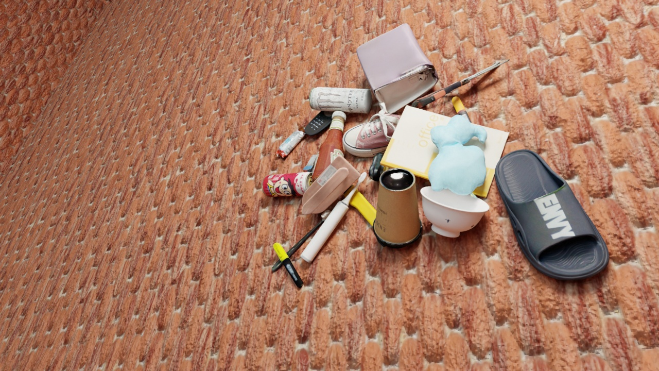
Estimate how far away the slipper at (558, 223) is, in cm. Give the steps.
Opposite edges: (505, 155), (584, 278)
True size across the view ≈ 23.2 cm
Apparent size = √((584 − 505)² + (278 − 155)²) = 146 px
Focal length ≈ 470 px
Depth = focal length × true size / apparent size = 470 × 23.2 / 146 = 74.7 cm
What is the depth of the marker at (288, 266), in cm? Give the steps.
Opposite edges: (274, 243), (302, 285)
True size across the view ≈ 10.7 cm
Apparent size = √((302 − 274)² + (285 − 243)²) = 50 px
Depth = focal length × true size / apparent size = 470 × 10.7 / 50 = 100.6 cm
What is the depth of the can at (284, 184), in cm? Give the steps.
Opposite edges: (262, 187), (310, 182)
True size across the view ≈ 11.3 cm
Apparent size = √((310 − 262)² + (187 − 182)²) = 48 px
Depth = focal length × true size / apparent size = 470 × 11.3 / 48 = 110.6 cm
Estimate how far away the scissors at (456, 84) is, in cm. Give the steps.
Opposite edges: (412, 106), (508, 60)
True size across the view ≈ 22.4 cm
Apparent size = √((508 − 412)² + (106 − 60)²) = 106 px
Depth = focal length × true size / apparent size = 470 × 22.4 / 106 = 99.3 cm
